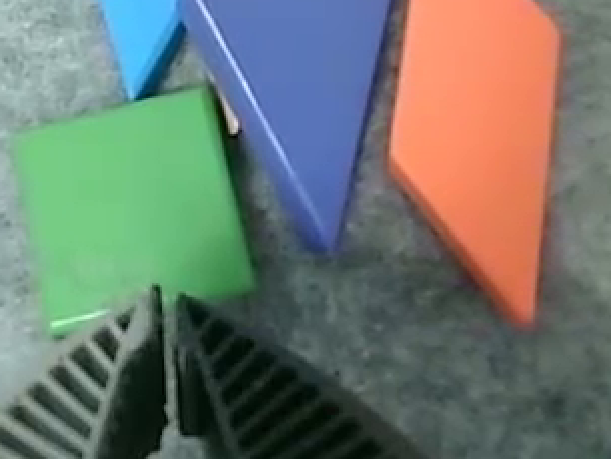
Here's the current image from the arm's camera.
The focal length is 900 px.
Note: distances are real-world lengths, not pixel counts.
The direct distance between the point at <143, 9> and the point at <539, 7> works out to 6.9 centimetres.
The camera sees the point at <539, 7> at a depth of 15.9 centimetres.
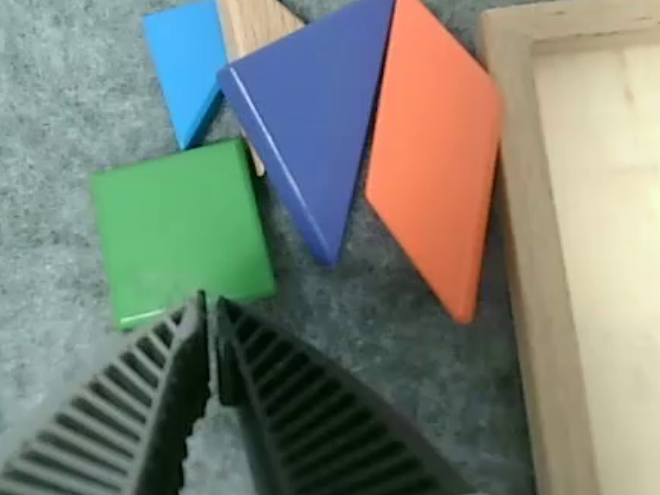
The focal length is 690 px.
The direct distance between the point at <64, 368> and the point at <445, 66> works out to 10.6 centimetres.
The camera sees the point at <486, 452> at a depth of 14.4 centimetres.
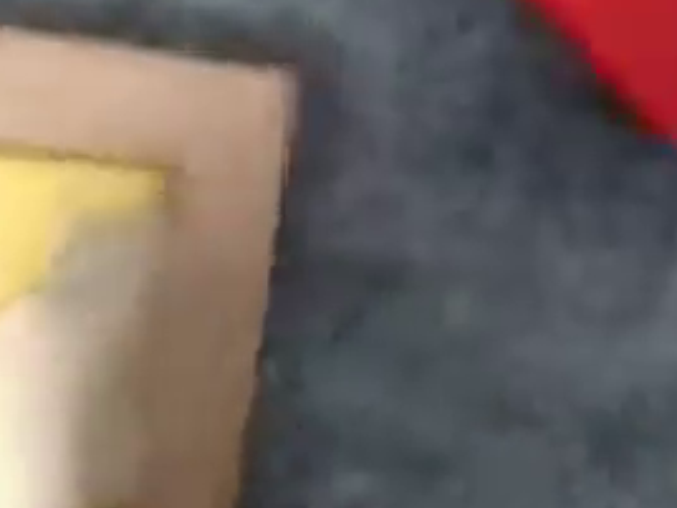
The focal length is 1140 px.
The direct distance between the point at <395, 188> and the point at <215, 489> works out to 3.4 centimetres.
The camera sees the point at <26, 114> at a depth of 9.8 centimetres.
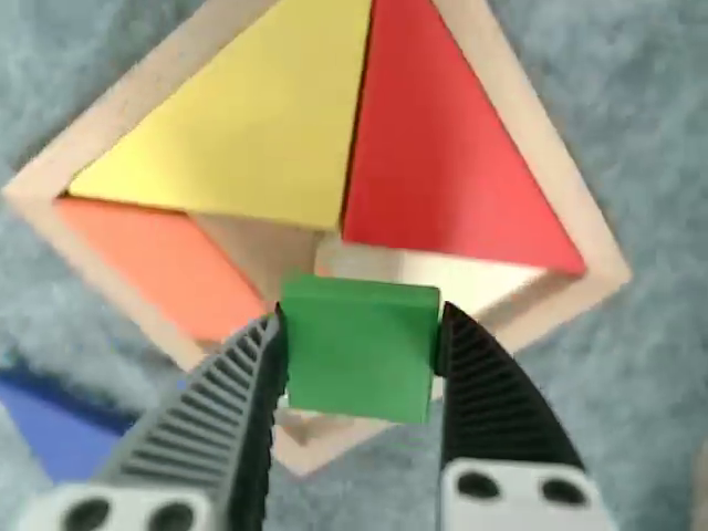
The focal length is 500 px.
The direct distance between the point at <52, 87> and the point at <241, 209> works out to 5.4 centimetres.
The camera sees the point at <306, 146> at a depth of 12.2 centimetres.
